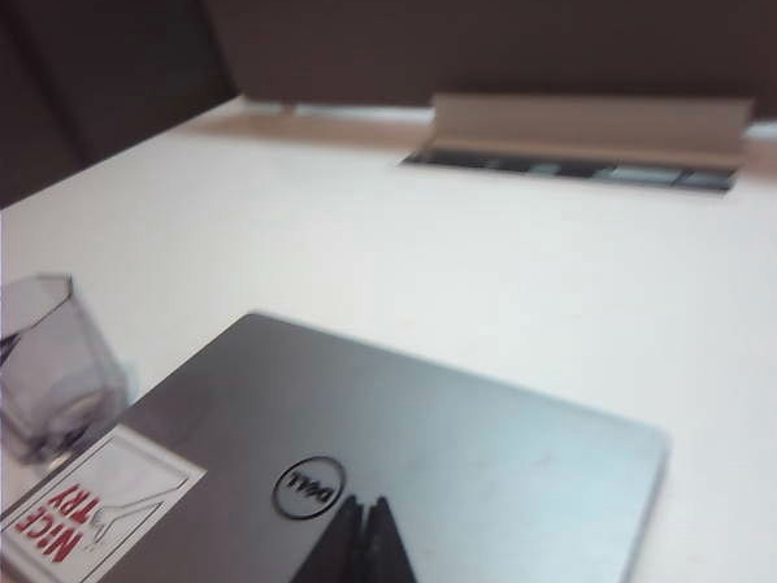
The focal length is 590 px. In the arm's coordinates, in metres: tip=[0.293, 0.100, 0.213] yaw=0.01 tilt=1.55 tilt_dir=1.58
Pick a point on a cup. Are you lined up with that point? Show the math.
Cup: at (51, 364)
Spot straight below the gripper: below the picture
Offset right in the picture ~ -0.248 m
Offset up in the picture ~ 0.220 m
Picture right, in the arm's axes = (cos(yaw), sin(yaw)) = (cos(0.01), sin(0.01)) = (1.000, 0.010)
Picture up, in the arm's axes = (-sin(yaw), cos(yaw)) = (-0.010, 1.000)
Move = offset right * picture right + offset up * picture up = -0.248 * (1.000, 0.010) + 0.220 * (-0.010, 1.000) = (-0.250, 0.218) m
Goal = tip + move = (0.293, 0.100) + (-0.250, 0.218) = (0.043, 0.318) m
Length of the move = sqrt((-0.250)**2 + 0.218**2) = 0.332 m
Lined up (within 0.02 m)? 0.332 >= 0.02, so no
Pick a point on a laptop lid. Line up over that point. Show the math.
Laptop lid: at (430, 438)
Spot straight below the gripper: below the picture
Offset right in the picture ~ -0.015 m
Offset up in the picture ~ 0.178 m
Picture right, in the arm's axes = (cos(yaw), sin(yaw)) = (cos(0.01), sin(0.01)) = (1.000, 0.010)
Picture up, in the arm's axes = (-sin(yaw), cos(yaw)) = (-0.010, 1.000)
Move = offset right * picture right + offset up * picture up = -0.015 * (1.000, 0.010) + 0.178 * (-0.010, 1.000) = (-0.017, 0.178) m
Goal = tip + move = (0.293, 0.100) + (-0.017, 0.178) = (0.276, 0.278) m
Length of the move = sqrt((-0.017)**2 + 0.178**2) = 0.179 m
Already lined up (within 0.02 m)? 0.179 >= 0.02, so no
